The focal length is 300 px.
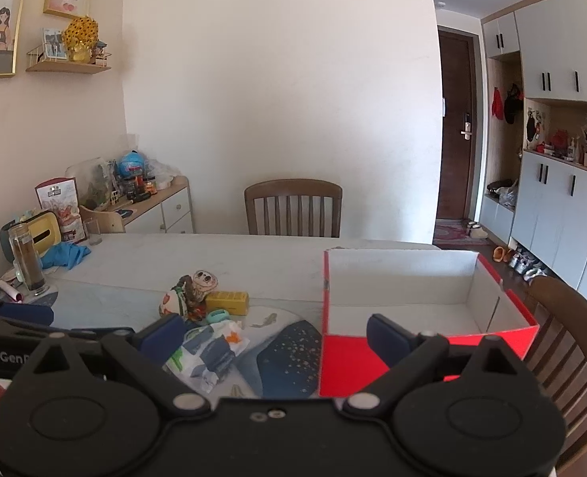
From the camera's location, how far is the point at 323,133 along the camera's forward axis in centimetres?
135.1

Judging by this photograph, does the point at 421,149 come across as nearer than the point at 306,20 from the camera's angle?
No

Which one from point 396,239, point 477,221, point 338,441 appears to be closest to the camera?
point 338,441

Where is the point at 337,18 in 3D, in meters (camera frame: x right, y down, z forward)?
(0.224, -1.052, 1.116)

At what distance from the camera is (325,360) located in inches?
12.11

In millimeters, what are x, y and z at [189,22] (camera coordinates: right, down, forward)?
(-513, -1115, 1150)

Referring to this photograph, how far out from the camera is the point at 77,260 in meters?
0.691

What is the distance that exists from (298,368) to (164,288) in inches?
13.99

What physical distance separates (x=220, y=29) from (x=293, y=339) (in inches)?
56.68

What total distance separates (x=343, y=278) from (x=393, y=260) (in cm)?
9.0

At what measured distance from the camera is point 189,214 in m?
1.506

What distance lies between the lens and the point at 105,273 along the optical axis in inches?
25.38

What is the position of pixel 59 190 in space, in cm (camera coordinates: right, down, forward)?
(-77.3, -16.9, 75.1)

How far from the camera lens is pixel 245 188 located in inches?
53.46

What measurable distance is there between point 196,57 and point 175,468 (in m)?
1.593

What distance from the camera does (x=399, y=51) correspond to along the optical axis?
1.152m

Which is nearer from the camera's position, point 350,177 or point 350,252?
point 350,252

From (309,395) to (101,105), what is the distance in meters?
1.541

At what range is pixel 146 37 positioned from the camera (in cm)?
117.8

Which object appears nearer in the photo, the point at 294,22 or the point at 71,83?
the point at 71,83

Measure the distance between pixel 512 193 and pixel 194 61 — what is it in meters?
2.768

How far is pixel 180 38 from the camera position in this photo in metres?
1.185

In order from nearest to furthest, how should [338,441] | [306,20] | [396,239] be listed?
1. [338,441]
2. [306,20]
3. [396,239]
